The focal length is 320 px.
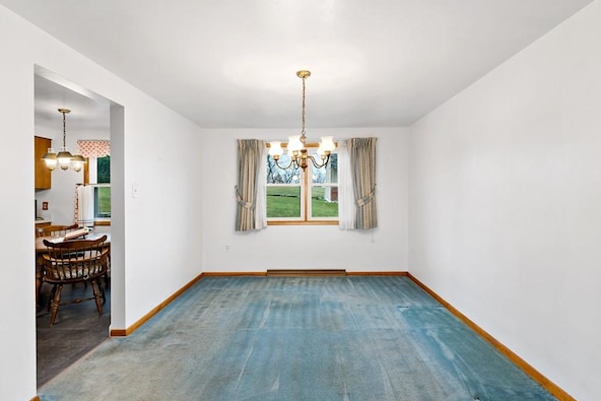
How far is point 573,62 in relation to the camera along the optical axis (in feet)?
6.62

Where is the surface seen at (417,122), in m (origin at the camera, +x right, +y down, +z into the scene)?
(1.80, -1.20, 4.90)

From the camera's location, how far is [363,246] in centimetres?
541

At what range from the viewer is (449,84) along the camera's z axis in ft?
10.6

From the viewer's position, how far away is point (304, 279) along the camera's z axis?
517cm

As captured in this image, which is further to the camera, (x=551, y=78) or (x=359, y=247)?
(x=359, y=247)

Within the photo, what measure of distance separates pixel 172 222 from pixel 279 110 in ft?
6.71

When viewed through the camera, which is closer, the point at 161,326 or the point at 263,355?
the point at 263,355

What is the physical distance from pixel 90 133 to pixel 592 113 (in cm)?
666

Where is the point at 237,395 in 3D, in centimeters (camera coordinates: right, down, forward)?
(-43, 133, 218)

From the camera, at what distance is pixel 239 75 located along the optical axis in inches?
117

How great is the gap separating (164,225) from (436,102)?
3.66 m

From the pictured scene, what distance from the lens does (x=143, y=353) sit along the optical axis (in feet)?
9.06

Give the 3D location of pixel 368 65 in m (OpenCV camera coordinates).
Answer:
(0.58, -1.16, 2.75)

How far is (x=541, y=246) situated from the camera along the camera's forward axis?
2294 millimetres

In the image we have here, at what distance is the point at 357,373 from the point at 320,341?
58 cm

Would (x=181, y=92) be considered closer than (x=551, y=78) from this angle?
No

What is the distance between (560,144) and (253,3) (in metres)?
2.16

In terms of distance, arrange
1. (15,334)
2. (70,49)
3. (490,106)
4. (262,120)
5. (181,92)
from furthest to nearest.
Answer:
(262,120), (181,92), (490,106), (70,49), (15,334)

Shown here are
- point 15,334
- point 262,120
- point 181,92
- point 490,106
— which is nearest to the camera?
point 15,334

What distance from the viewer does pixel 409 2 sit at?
1843mm

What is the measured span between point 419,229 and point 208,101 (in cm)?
347

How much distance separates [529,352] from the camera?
243cm
